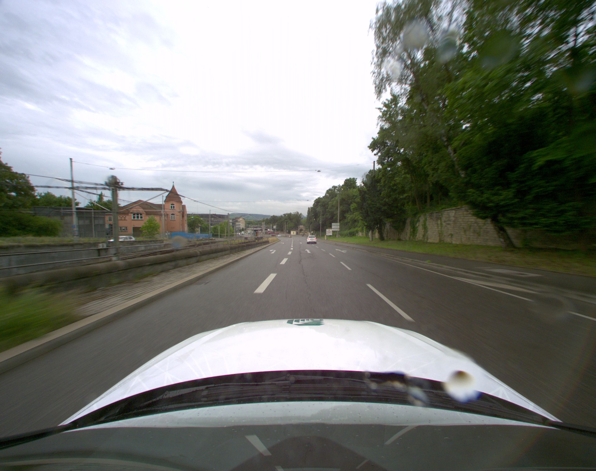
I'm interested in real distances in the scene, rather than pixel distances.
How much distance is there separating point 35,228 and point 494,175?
58185mm

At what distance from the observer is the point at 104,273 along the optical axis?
598 cm

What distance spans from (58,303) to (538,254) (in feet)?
55.0

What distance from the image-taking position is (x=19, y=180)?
4000cm

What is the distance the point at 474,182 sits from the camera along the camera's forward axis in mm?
12585

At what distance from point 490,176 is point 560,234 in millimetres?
5294

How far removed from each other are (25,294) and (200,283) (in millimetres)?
3659

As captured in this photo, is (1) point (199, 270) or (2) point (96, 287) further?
(1) point (199, 270)

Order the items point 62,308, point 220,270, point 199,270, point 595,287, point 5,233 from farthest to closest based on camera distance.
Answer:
point 5,233
point 220,270
point 199,270
point 595,287
point 62,308

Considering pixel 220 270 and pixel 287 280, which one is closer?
pixel 287 280

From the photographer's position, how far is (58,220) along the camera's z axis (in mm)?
39634

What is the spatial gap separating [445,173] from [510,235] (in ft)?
21.3

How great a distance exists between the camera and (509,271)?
7.72m

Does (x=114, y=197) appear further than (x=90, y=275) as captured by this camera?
Yes

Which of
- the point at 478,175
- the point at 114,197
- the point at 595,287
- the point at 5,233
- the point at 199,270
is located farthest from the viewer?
the point at 5,233

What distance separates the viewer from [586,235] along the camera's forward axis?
34.7 feet

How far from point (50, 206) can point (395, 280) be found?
64.6m

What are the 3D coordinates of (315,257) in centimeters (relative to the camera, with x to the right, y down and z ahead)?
(93, 152, 1510)

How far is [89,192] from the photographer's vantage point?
727 inches

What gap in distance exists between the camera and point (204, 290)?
6.30 meters

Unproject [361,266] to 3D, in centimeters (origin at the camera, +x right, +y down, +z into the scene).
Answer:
(282, 150, 1053)

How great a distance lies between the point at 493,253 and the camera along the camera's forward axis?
39.2 ft

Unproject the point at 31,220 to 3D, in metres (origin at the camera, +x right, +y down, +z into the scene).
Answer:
(-43.68, -2.15, 36.00)
